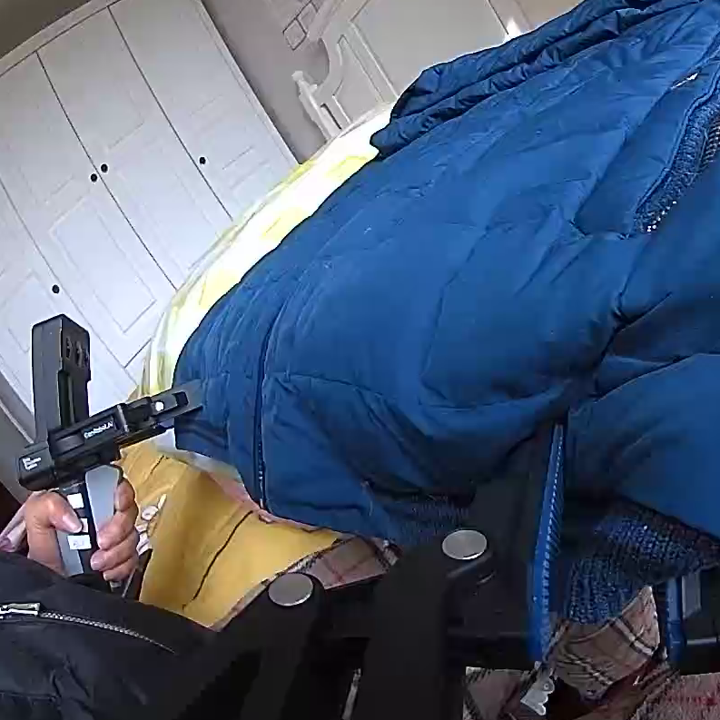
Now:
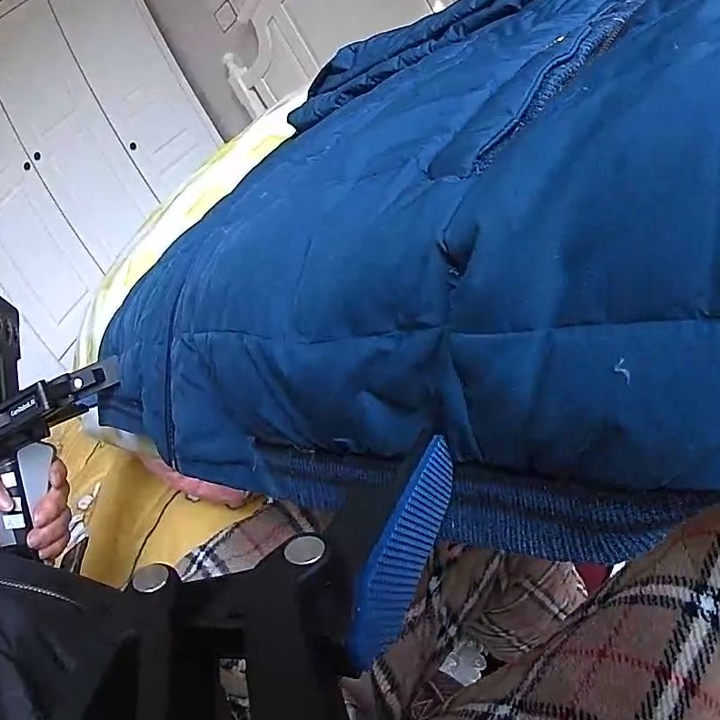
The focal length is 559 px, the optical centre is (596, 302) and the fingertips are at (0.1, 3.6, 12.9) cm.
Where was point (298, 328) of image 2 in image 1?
[436, 390]
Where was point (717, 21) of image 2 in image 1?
out of view
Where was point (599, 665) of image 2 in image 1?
[708, 713]
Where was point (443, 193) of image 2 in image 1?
[609, 254]
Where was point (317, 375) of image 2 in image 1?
[471, 443]
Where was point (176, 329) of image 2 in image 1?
[268, 366]
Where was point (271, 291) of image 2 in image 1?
[397, 348]
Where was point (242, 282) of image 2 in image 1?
[358, 333]
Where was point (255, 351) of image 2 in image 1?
[379, 408]
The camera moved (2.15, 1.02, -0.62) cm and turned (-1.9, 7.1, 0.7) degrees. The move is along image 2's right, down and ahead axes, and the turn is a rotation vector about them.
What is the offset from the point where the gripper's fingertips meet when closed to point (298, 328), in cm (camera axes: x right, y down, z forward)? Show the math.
In image 1: (436, 390)
Lens distortion: too large to triangulate
Depth by eye: about 12.2 cm
Right of the camera: about -7.3 cm
Down from the camera: about 0.6 cm
From the fingertips = (right, down, depth) - fingertips = (-7.3, 0.6, 12.2) - (0.1, 3.6, 12.9) = (-7.4, -3.0, -0.7) cm
Between the fingers? no
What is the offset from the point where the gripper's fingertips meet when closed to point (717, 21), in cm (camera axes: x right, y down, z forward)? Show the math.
In image 1: out of view, so can't triangulate
Depth by eye: about 11.1 cm
Right of the camera: about 2.7 cm
Down from the camera: about -6.3 cm
From the fingertips = (right, down, depth) - fingertips = (2.7, -6.3, 11.1) - (0.1, 3.6, 12.9) = (2.6, -9.9, -1.8) cm
Between the fingers? no
